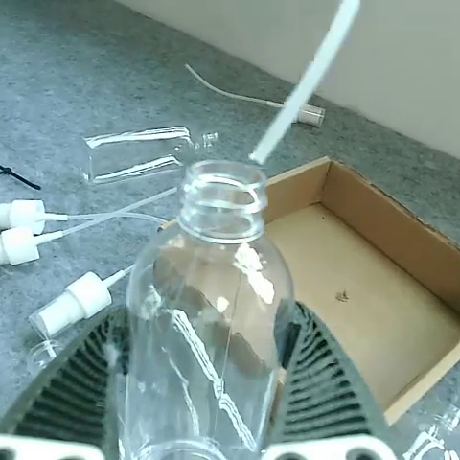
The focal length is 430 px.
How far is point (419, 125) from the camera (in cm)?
43.4
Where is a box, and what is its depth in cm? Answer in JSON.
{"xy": [360, 279], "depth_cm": 29.9}
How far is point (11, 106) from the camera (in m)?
0.390
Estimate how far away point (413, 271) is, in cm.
30.1
